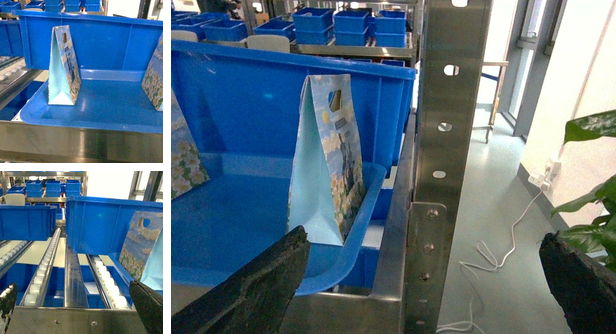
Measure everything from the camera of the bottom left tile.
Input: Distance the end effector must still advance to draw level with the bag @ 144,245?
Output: 176 mm
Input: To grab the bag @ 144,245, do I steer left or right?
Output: right
